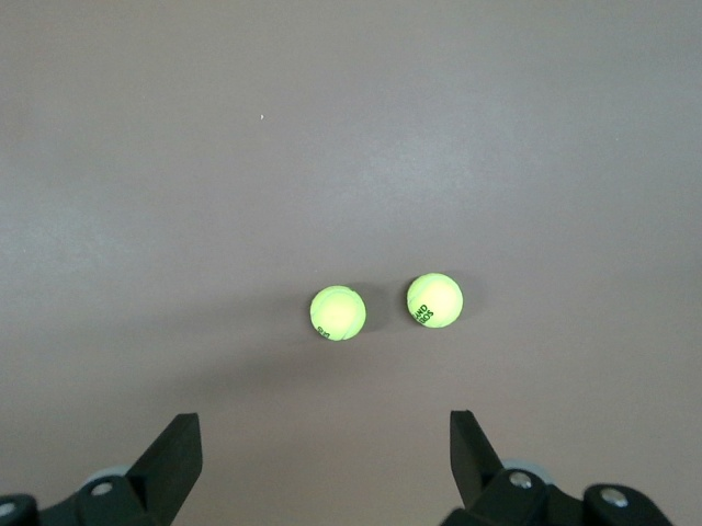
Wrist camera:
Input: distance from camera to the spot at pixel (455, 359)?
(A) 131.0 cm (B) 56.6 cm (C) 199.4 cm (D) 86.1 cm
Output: B
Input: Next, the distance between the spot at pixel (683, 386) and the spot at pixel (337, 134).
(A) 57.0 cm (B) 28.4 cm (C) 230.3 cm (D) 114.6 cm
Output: A
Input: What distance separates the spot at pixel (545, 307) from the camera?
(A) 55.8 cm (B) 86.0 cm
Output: A
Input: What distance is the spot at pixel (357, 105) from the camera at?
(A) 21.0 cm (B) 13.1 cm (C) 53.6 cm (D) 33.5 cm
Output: C
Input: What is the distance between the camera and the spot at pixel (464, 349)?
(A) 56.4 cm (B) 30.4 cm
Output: A
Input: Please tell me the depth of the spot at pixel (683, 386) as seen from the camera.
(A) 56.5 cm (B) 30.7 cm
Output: A
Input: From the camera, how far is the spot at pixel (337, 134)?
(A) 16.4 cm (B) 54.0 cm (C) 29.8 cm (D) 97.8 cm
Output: B
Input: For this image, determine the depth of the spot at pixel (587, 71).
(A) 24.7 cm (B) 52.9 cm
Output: B
